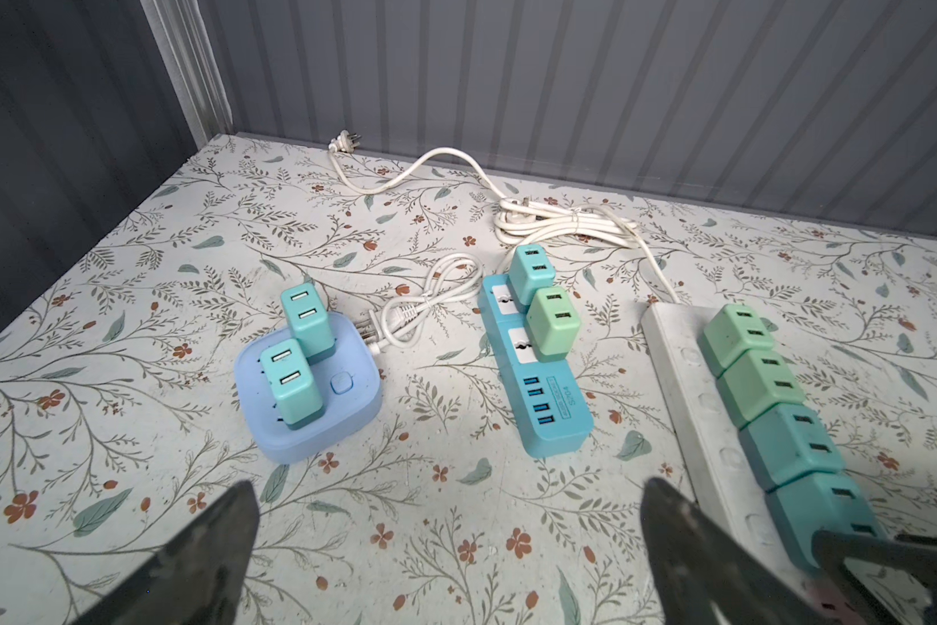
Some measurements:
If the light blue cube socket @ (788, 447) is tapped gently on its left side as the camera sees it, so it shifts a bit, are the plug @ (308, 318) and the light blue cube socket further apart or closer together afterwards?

Further apart.

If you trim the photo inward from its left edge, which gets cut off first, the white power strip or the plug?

The plug.

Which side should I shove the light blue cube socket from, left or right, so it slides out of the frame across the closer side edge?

Left.

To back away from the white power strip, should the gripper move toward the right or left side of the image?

Left.

